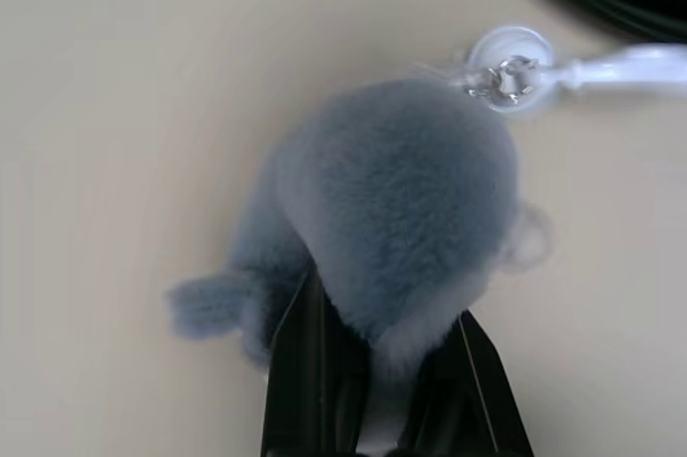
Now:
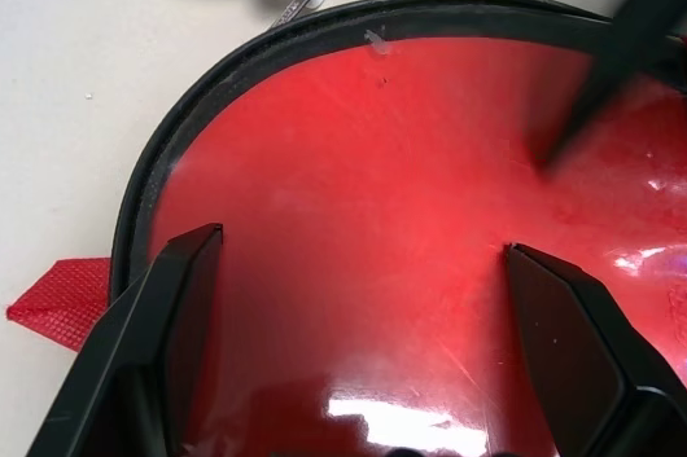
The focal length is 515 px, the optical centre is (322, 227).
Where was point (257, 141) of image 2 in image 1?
out of view
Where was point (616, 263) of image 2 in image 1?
out of view
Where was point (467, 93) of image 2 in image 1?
out of view
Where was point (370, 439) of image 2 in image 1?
out of view
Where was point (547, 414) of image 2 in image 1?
on the gripper
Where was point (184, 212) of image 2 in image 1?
out of view
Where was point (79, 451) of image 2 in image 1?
on the gripper
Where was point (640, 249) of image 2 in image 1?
out of view
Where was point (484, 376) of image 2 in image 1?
out of view
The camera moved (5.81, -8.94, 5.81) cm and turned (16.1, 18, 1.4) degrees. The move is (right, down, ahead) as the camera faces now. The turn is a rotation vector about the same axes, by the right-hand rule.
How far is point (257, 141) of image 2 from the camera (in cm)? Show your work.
Same point in image 1: out of view, so can't triangulate
Estimated depth ≈ 13.9 cm
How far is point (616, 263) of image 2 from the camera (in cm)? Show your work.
Same point in image 1: out of view, so can't triangulate
Estimated depth ≈ 12.7 cm
